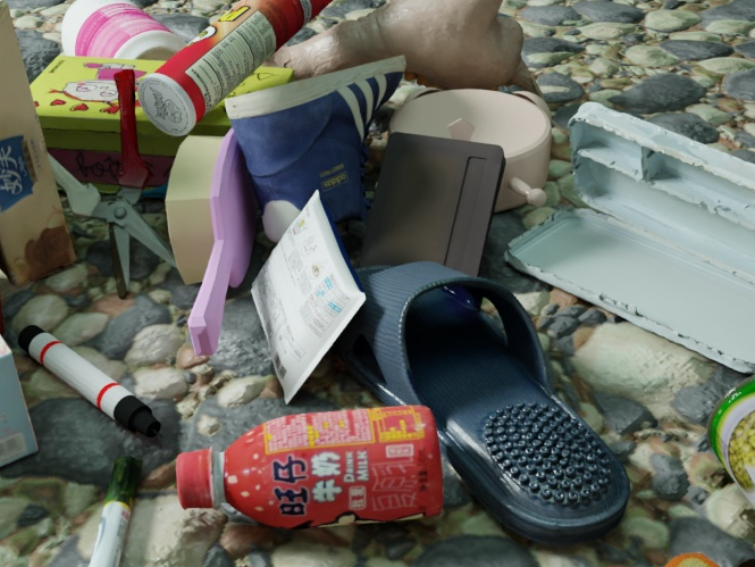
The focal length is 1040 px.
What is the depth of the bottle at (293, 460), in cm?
55.5
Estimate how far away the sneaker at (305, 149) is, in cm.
81.2
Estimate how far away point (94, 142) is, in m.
0.845
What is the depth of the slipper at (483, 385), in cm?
61.6
